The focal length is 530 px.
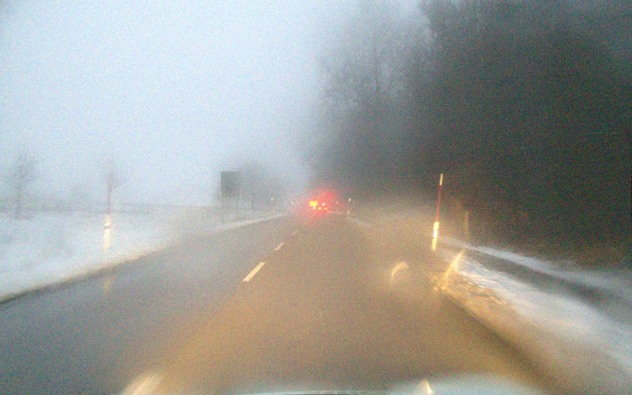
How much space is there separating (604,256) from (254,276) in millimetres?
9139

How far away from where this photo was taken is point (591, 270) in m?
13.7

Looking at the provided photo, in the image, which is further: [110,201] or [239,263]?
[110,201]

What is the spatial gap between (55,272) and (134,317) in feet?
14.8

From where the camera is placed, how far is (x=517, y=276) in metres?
11.7

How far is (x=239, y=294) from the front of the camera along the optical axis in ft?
27.8

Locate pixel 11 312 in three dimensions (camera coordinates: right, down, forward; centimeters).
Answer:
(-443, 162, 760)

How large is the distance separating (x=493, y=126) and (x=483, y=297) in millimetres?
7496

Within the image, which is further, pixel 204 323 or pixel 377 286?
pixel 377 286

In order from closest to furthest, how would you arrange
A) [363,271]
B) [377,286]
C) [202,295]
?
[202,295]
[377,286]
[363,271]

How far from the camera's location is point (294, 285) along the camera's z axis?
945 cm

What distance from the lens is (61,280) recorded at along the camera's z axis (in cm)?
967

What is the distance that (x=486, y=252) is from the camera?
17.6 meters

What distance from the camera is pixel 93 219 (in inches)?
558

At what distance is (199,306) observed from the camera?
24.6 feet

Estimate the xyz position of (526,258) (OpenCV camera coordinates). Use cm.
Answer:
(659, 196, 1710)

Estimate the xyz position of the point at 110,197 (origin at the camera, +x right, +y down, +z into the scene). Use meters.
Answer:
(-5.65, 0.07, 14.24)

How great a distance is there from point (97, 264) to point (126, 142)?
155 inches

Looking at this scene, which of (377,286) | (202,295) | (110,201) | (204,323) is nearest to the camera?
(204,323)

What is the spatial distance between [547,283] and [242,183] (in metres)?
32.7

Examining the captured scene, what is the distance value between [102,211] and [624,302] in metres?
12.3

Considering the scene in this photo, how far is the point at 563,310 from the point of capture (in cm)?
731

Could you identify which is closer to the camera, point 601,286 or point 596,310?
point 596,310
